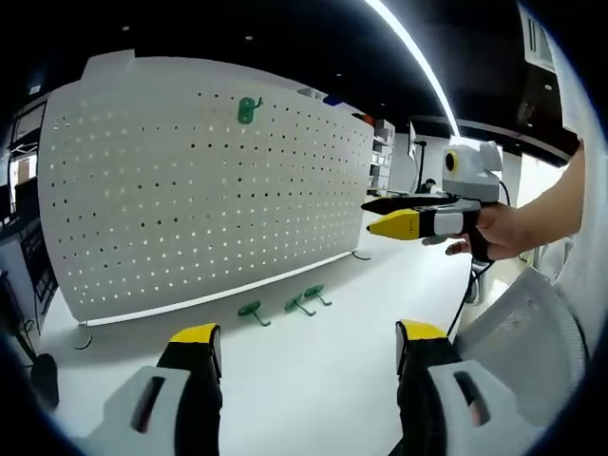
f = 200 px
Distance from the table at (314, 380) to the spot at pixel (357, 207)?
[A] 0.744 m [B] 0.440 m
Answer:
B
what depth is the upright pegboard at (190, 180) at
[A] 0.242 m [B] 0.165 m [C] 0.076 m [D] 0.112 m
Answer:
A
Between the upright pegboard at (190, 180) and the spot at pixel (465, 193), how far is it?
[A] 0.350 m [B] 0.170 m
Answer:
A
Depth estimate for the table at (314, 380), please.
[A] 0.399 m [B] 0.198 m
Answer:
B
With the spot at pixel (311, 316) as zero, what's the depth of the spot at pixel (357, 207)?
[A] 0.221 m [B] 0.854 m [C] 1.681 m [D] 0.434 m
Answer:
A
What's the depth of the spot at pixel (405, 233) in this frame?
[A] 0.169 m [B] 0.092 m
Answer:
A
